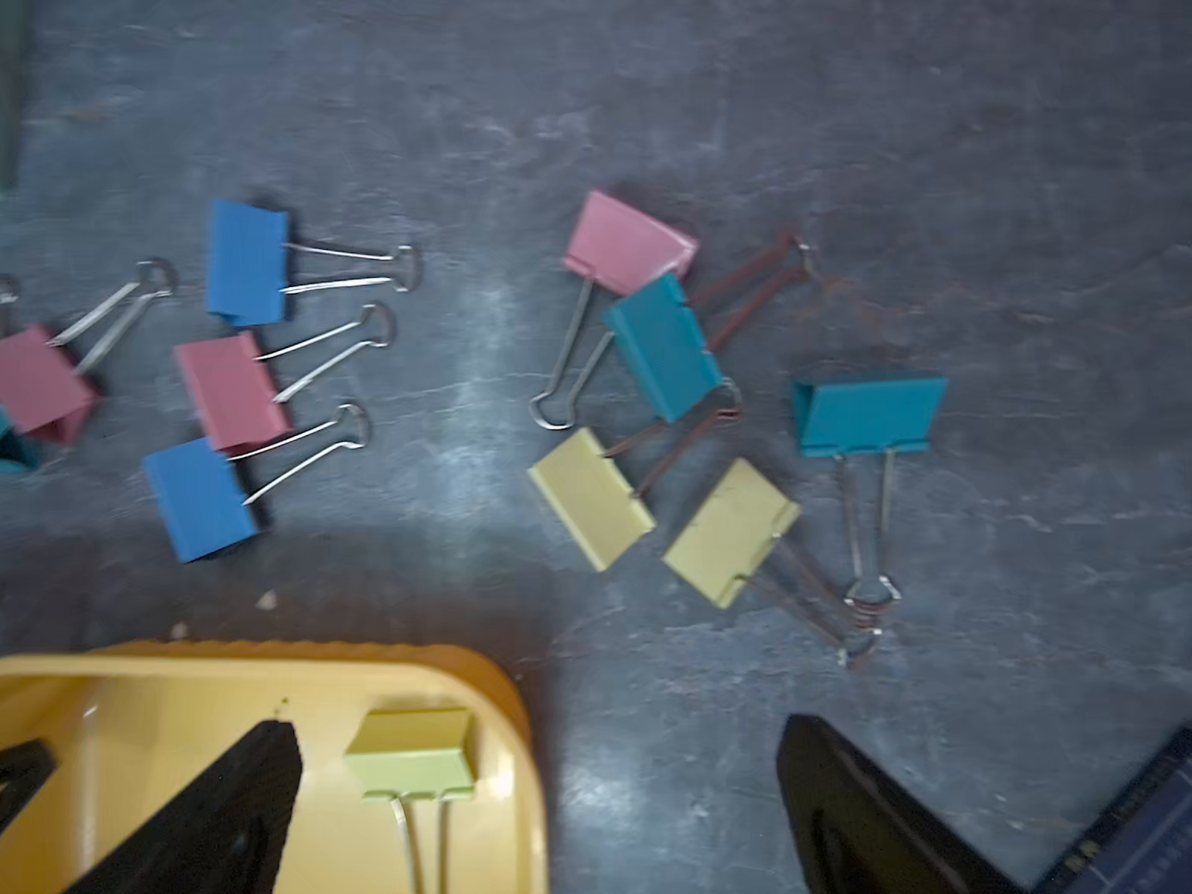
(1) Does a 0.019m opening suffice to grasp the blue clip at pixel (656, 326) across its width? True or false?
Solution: false
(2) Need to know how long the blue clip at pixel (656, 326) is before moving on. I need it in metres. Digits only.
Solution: 0.052
